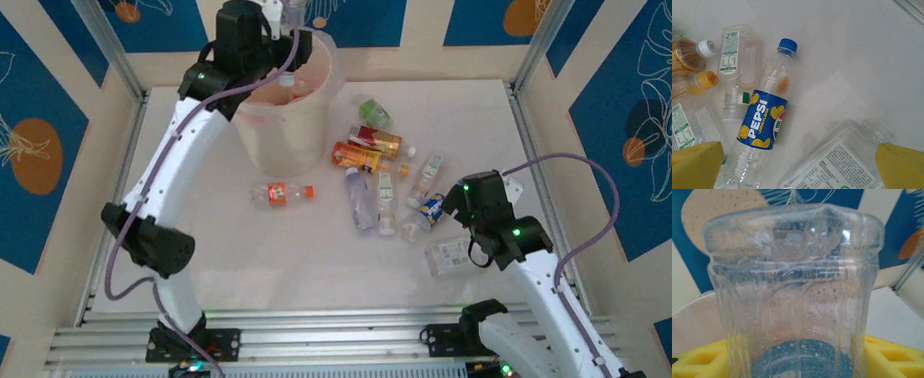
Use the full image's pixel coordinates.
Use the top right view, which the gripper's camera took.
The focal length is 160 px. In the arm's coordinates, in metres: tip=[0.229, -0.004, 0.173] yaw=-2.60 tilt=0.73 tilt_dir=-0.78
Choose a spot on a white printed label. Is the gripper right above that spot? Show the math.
White printed label: at (837, 161)
Going straight down, the gripper lands at: (820, 138)
Error right in the picture ≈ 0.024 m
Error up in the picture ≈ -0.025 m
Picture right, in the arm's axes = (cos(yaw), sin(yaw)) = (cos(-2.60), sin(-2.60)) = (-0.857, -0.516)
Picture up, in the arm's axes = (-sin(yaw), cos(yaw)) = (0.516, -0.857)
Move = error right · picture right + error up · picture up = 0.024 · (-0.857, -0.516) + (-0.025) · (0.516, -0.857) = (-0.033, 0.009) m
Target = tip + move = (0.229, -0.004) + (-0.033, 0.009) = (0.196, 0.005) m
Length of the move = √((-0.033)² + 0.009²) = 0.034 m
Lined up (within 0.02 m)? 0.034 ≥ 0.02, so no
